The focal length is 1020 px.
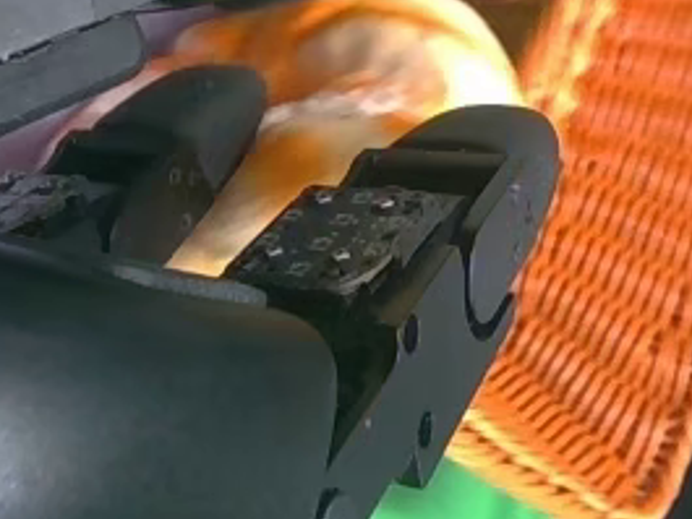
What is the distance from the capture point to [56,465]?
0.254 ft

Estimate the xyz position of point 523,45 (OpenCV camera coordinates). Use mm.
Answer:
(45, -54, 250)

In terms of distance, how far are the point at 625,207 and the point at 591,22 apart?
16.2 centimetres

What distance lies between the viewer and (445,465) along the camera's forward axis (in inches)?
16.15

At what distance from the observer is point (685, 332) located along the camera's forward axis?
387 mm

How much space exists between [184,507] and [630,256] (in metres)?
0.34

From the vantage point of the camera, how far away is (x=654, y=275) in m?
0.40

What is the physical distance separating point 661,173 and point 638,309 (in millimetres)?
57

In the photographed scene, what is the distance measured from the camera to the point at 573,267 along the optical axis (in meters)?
0.40

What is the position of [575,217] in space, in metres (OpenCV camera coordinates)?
(0.092, -0.017, 0.407)

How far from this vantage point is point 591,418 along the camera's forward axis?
384 millimetres

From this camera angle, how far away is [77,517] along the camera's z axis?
0.08m

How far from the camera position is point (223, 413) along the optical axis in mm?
91

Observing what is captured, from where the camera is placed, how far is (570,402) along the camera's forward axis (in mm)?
387

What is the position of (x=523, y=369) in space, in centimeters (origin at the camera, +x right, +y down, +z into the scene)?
(6.8, 4.1, 39.6)
